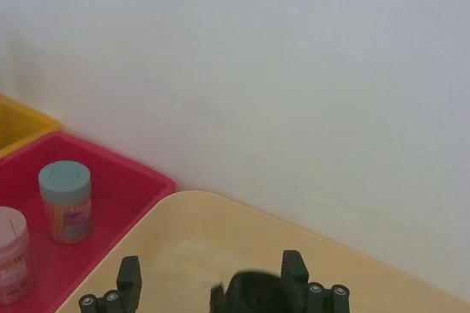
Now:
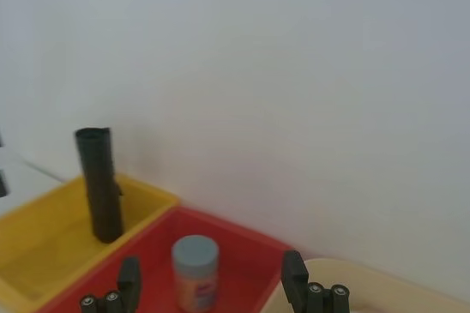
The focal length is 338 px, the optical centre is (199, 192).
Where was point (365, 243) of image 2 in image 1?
[236, 178]
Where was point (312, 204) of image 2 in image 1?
[191, 137]
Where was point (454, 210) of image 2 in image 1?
[308, 148]
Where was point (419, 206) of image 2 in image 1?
[282, 143]
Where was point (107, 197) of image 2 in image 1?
out of view
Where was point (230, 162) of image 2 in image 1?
[112, 86]
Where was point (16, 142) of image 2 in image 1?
out of view
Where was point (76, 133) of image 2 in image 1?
out of view
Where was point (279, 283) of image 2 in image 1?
[148, 211]
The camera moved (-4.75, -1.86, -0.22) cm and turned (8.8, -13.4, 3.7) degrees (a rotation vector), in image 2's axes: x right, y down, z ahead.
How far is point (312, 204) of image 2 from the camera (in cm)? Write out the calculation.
In image 1: (191, 137)
Lens distortion: small
Corrected for the turn = (191, 137) rotated by (-8.8, 13.4, -3.7) degrees = (269, 187)
Disparity in x = 269 − 312 = -43 px
Pixels from centre = 269 − 199 = 70 px
Depth = (focal length × move right − pixels from centre × move ahead) / disparity = (338 × (-4.75) − 70 × (-0.22)) / (-43) = (-1605.5 − (-15.4)) / (-43) = -1590.1 / (-43) = 37.0 cm
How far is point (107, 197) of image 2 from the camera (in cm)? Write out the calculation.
In image 1: out of view, so can't triangulate
Estimated depth ≈ 44.9 cm
